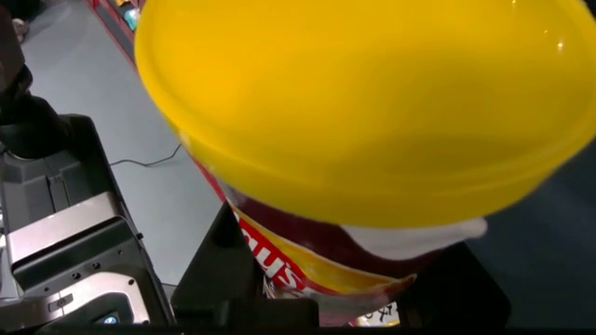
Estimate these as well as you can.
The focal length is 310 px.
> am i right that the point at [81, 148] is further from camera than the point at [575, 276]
yes
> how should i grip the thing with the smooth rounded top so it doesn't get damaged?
gently, around its sides
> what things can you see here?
a yellow-lidded container, grey floor, thin dark cable, black and silver equipment
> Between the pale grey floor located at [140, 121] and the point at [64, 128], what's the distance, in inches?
45.5
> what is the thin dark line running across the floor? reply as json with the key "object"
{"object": "cable"}
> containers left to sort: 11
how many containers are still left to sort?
there are 11 containers left to sort.
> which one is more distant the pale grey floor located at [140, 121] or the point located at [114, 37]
point located at [114, 37]
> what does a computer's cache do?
it keeps often-used data close at hand so it can be fetched faster.
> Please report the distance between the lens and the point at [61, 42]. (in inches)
78.9
